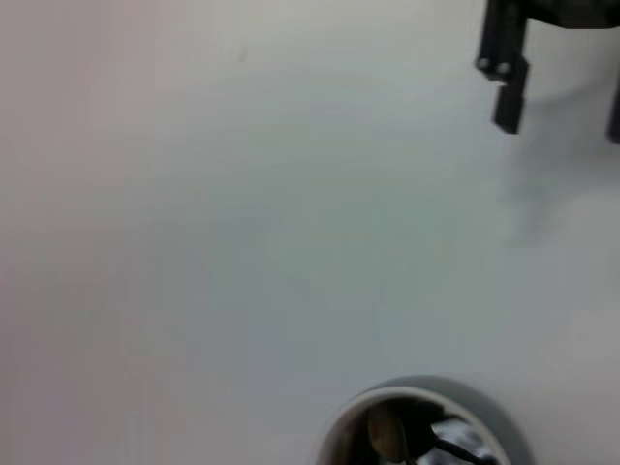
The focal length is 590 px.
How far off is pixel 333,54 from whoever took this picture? 0.385 metres
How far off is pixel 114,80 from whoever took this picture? 0.449 metres
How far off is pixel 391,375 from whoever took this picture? 0.318 metres
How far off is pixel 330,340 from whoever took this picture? 0.335 metres
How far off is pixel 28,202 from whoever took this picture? 0.448 metres
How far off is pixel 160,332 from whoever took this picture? 0.377 metres
